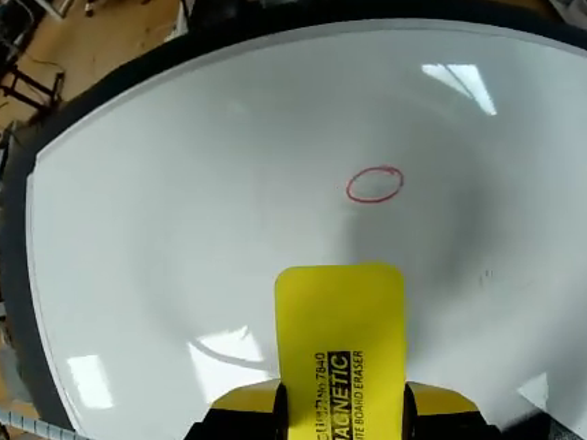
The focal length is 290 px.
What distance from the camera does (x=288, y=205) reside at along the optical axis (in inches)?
7.80

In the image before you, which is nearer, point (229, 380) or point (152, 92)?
point (229, 380)

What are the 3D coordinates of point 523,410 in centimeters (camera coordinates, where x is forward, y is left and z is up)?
(14.8, -19.5, -16.2)

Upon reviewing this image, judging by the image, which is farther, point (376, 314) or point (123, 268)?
point (123, 268)

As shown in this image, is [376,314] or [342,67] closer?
[376,314]

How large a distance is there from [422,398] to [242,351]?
144 millimetres

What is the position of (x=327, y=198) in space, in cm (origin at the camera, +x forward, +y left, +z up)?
(19.5, -2.3, 1.5)

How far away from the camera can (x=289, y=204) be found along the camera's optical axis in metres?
0.20

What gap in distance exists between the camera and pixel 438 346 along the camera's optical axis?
0.17m

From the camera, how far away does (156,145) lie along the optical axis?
0.22 m

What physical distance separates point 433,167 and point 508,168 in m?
0.07

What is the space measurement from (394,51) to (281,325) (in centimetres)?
23.1

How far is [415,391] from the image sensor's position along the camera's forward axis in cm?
7.8

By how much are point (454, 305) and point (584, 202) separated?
176 millimetres

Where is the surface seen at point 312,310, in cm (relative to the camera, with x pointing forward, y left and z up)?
(9.2, -0.6, -3.0)

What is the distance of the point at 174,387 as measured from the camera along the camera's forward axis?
192 millimetres

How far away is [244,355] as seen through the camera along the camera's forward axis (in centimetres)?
18.8

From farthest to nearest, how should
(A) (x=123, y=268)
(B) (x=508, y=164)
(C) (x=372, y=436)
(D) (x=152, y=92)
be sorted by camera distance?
1. (D) (x=152, y=92)
2. (A) (x=123, y=268)
3. (B) (x=508, y=164)
4. (C) (x=372, y=436)

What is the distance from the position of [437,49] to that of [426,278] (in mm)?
200

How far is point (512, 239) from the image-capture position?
0.17 m

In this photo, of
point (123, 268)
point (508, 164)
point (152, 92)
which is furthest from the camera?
point (152, 92)

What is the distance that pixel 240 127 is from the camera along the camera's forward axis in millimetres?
211

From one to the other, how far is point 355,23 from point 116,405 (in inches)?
16.25
